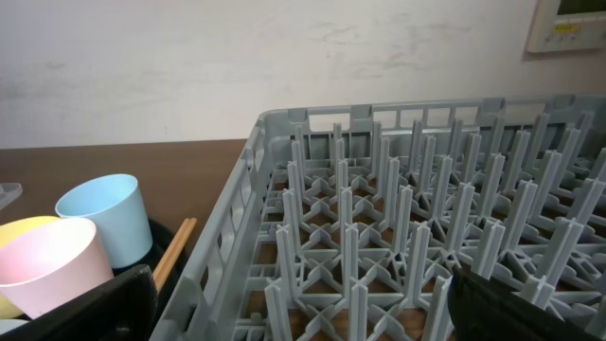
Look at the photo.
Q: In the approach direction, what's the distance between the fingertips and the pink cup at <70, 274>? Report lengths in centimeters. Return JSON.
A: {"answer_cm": 11.1}
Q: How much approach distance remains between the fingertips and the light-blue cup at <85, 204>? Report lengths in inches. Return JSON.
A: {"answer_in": 8.4}
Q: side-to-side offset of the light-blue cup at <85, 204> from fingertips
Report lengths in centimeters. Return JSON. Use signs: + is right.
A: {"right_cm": -23.6}
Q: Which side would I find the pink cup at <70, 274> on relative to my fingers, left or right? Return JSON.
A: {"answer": "left"}
